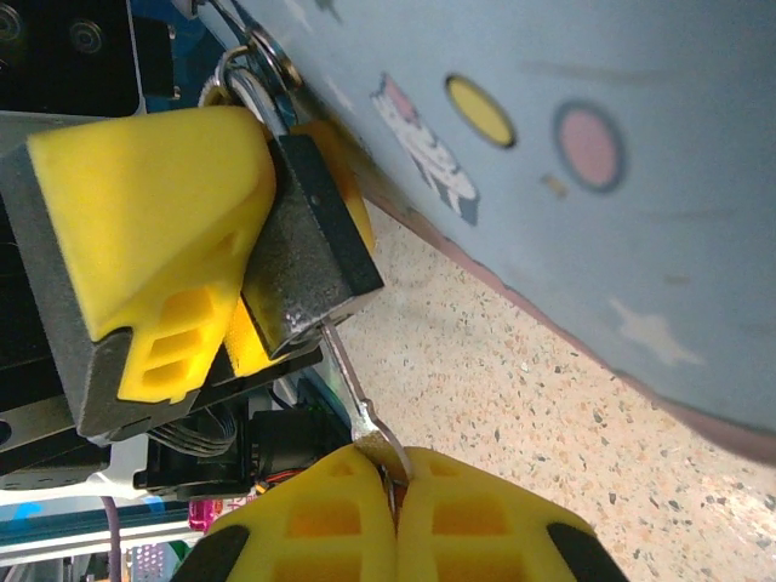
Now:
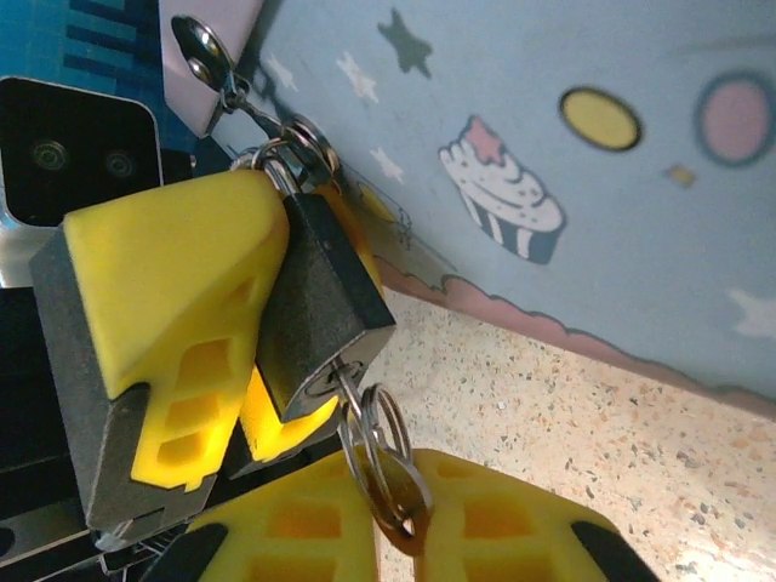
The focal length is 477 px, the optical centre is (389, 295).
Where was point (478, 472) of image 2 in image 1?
on the gripper
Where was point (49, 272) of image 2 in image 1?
moved
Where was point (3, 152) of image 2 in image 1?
out of view
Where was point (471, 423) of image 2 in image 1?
[540, 323]
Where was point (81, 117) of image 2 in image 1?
out of view
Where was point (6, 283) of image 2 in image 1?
out of view
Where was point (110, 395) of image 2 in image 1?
moved
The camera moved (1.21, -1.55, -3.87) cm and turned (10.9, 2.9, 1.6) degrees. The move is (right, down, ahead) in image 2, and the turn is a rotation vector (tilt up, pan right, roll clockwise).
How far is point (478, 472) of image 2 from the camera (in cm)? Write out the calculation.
Same point in image 1: it moves with the camera, so can't triangulate
Estimated depth ≈ 7.9 cm
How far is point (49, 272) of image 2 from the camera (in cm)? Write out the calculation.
Same point in image 1: it moved, so can't triangulate
Estimated depth ≈ 8.4 cm
